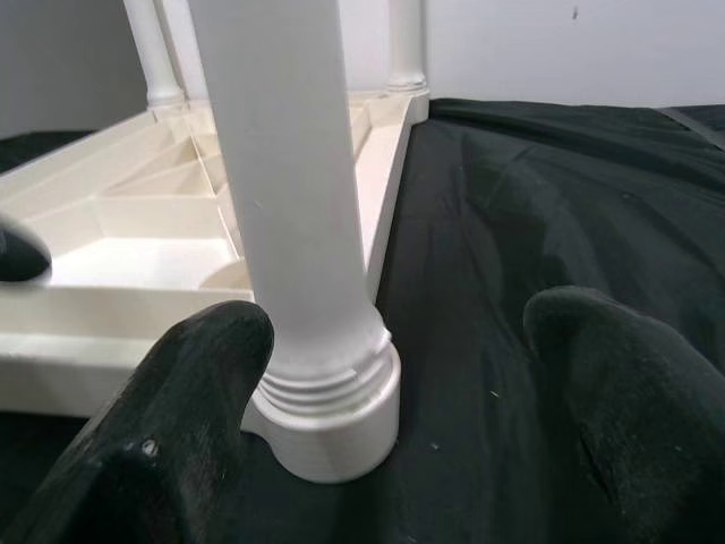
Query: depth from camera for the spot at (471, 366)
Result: Around 216 millimetres.
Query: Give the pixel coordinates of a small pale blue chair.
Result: Can't see any small pale blue chair.
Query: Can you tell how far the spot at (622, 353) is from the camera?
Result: Around 72 millimetres.
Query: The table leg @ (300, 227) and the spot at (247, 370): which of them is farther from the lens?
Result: The table leg @ (300, 227).
